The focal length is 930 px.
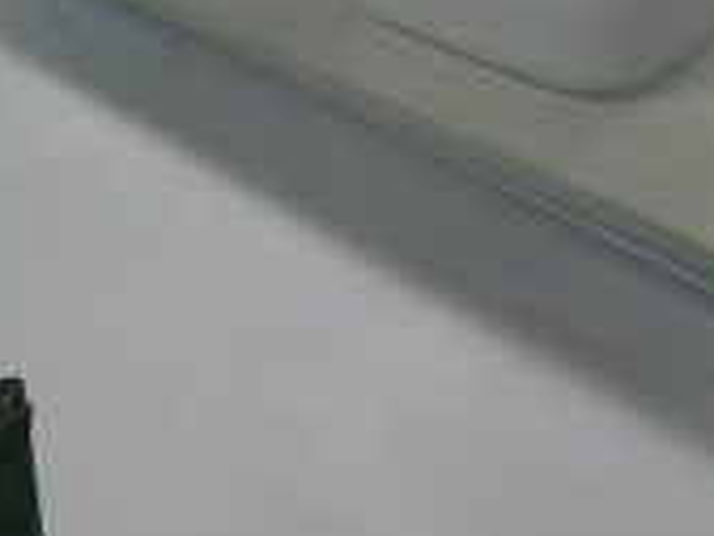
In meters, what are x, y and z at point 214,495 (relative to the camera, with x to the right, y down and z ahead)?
(-0.033, 0.052, 0.210)

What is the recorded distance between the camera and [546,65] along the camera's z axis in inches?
11.07

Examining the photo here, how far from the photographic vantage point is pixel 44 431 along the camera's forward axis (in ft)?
0.748

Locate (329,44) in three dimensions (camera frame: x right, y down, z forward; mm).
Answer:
(-9, -73, 314)

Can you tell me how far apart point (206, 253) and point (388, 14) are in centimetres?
10.6

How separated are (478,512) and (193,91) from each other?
19.3cm

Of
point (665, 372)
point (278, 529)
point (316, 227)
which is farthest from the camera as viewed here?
point (316, 227)

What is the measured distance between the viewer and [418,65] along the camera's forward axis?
301 millimetres

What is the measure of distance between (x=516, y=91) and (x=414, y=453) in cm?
12.6

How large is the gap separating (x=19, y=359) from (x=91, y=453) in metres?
0.041

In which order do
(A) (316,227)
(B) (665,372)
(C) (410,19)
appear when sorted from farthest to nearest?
(C) (410,19), (A) (316,227), (B) (665,372)

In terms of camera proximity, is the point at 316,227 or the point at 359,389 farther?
the point at 316,227

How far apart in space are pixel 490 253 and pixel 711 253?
0.058m

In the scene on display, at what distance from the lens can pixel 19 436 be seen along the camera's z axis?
8.2 centimetres

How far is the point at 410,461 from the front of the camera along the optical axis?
0.689ft

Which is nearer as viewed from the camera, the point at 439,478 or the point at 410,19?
the point at 439,478

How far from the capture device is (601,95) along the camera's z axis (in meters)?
0.279

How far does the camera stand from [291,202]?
11.08 inches

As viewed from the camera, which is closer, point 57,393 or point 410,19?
point 57,393

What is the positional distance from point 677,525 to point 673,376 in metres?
0.041

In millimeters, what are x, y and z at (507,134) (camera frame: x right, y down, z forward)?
(43, -38, 269)

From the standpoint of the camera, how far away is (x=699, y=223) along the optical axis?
0.235 m

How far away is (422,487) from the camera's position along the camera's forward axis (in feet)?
0.671
